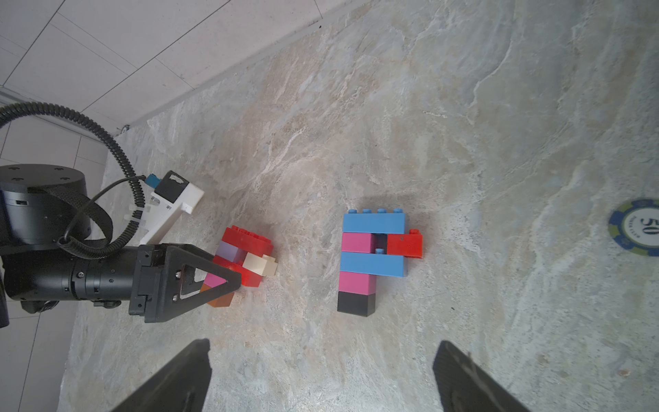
The approach-axis offset between the TCP and the pink brick near <353, 282> is 12 cm.
Horizontally, the pink brick near <353, 282> is offset from the gripper to the right.
